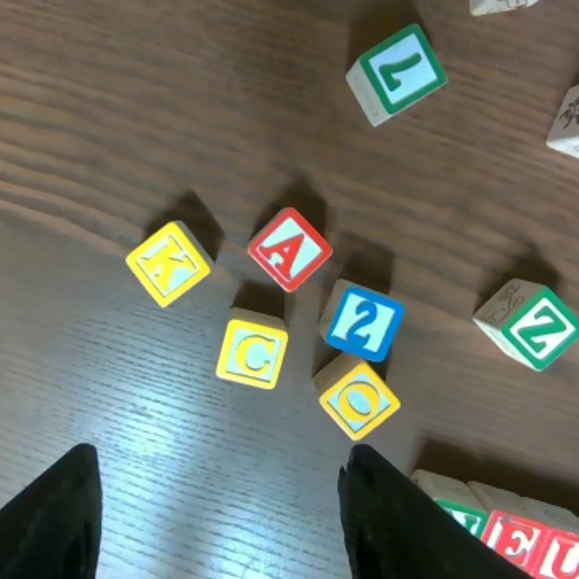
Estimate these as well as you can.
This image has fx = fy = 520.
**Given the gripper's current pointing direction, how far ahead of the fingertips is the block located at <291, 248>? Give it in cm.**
~15.6 centimeters

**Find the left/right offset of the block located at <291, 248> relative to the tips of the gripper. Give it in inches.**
1.4 inches to the right

